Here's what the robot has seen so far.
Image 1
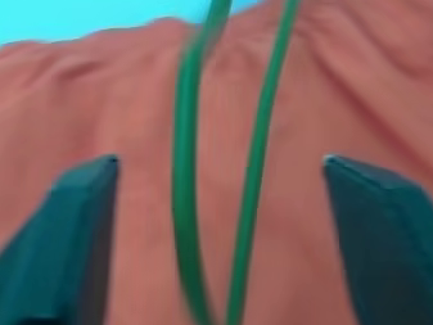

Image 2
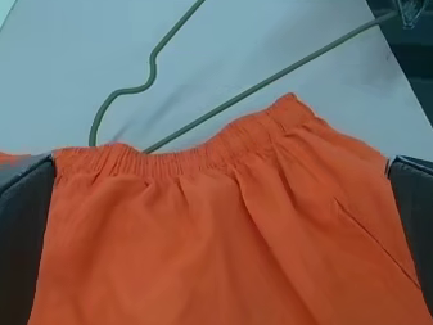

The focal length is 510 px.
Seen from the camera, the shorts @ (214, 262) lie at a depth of 265 mm.
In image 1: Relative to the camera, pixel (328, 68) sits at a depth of 253 mm.
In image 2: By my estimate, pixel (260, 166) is 309 mm from the camera.
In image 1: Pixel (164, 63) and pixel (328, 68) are 86 mm apart.
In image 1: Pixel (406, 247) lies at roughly 74 mm from the camera.
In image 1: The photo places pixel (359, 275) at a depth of 91 mm.
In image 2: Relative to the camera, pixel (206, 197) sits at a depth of 294 mm.
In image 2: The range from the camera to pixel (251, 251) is 270 mm.
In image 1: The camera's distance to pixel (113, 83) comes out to 274 mm.
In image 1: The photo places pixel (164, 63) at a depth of 272 mm.
